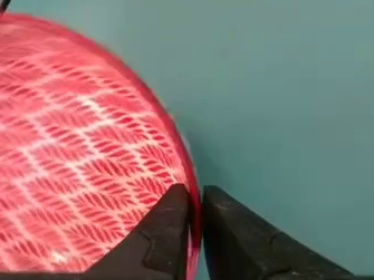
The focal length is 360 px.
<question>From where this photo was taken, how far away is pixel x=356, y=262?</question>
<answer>10.3 centimeters</answer>
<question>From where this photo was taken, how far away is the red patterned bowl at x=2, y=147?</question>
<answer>13.7 centimeters</answer>
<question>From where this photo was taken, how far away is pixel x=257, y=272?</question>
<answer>6.5 centimeters</answer>
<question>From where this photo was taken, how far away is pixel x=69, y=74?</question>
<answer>12.4 centimeters</answer>
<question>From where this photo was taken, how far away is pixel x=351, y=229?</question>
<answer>10.5 centimeters</answer>
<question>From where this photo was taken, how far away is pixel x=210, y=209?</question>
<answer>9.4 centimeters</answer>
